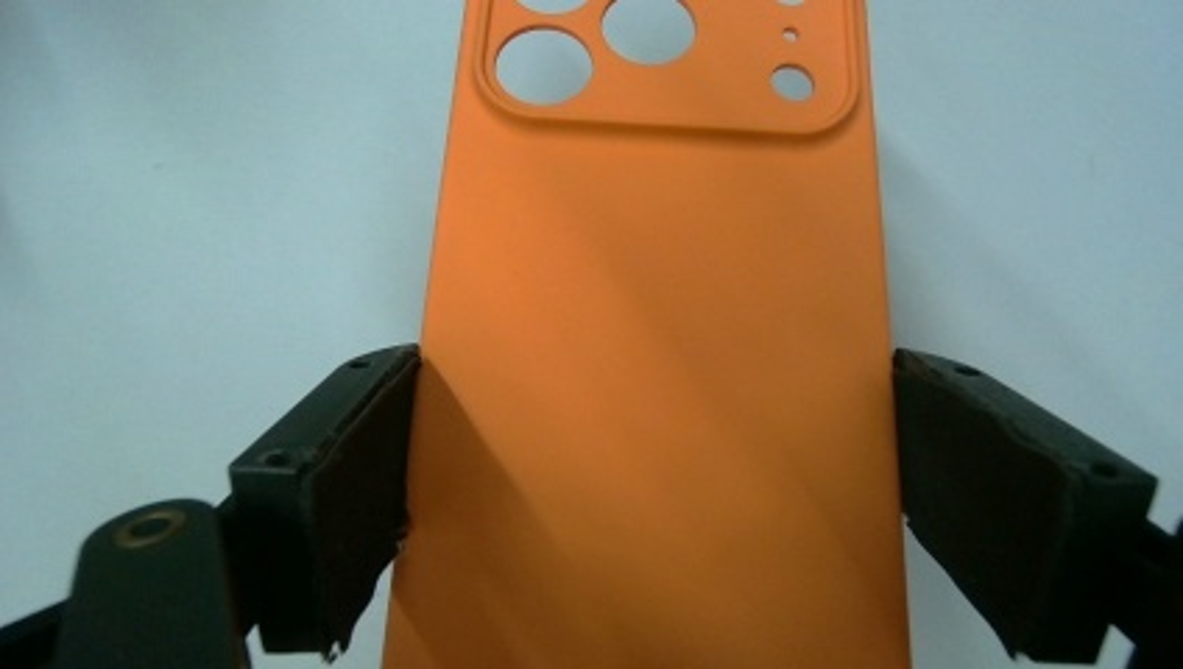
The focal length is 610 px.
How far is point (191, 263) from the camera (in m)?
0.166
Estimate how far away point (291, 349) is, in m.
0.157
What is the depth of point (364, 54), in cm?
18.3
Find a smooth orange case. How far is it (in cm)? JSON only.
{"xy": [654, 494], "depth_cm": 8.0}
